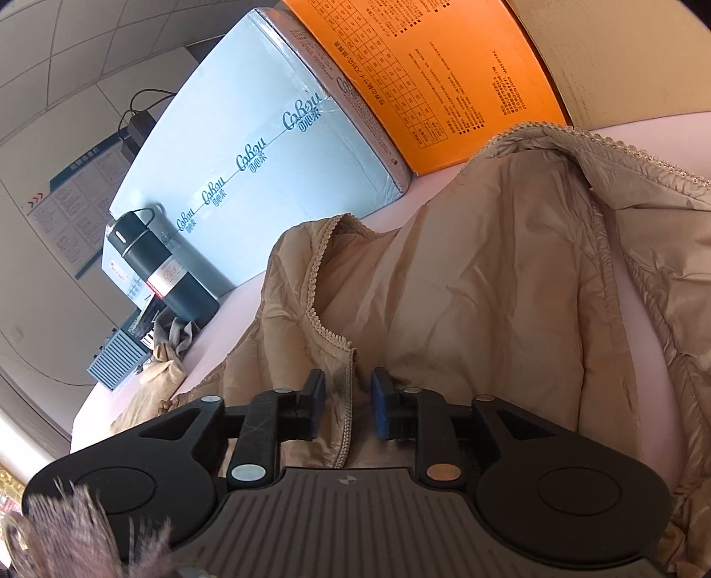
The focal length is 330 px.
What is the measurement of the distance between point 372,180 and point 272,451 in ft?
1.092

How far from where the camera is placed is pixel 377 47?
270mm

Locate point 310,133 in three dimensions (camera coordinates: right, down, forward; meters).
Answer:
(-0.038, -0.178, 0.329)

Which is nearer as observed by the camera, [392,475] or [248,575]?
[248,575]

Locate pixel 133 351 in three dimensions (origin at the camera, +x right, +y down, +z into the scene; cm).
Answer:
(-50.2, 12.8, 66.6)

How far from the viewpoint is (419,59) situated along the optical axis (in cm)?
25.9

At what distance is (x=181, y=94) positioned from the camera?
0.321m

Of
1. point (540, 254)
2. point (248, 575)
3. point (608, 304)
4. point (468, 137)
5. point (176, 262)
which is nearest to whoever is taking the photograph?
point (248, 575)

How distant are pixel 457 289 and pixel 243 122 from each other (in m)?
0.329

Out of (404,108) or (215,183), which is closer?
(404,108)

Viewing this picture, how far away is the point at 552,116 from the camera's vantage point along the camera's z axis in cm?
22.7

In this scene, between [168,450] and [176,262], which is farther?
[176,262]

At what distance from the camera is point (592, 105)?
186 millimetres

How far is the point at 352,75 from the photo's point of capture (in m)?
0.312

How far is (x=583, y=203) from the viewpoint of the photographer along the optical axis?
0.124 meters

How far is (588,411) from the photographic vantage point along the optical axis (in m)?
0.084

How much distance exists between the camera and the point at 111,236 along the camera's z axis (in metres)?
0.417

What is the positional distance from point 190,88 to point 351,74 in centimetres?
19.5

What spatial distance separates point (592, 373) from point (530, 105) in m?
0.262

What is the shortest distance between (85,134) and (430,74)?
2922mm

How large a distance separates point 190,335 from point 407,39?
480mm

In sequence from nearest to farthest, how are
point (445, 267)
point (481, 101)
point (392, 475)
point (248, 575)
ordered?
point (248, 575) < point (392, 475) < point (445, 267) < point (481, 101)

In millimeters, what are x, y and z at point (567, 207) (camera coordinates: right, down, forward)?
(103, -41, 125)
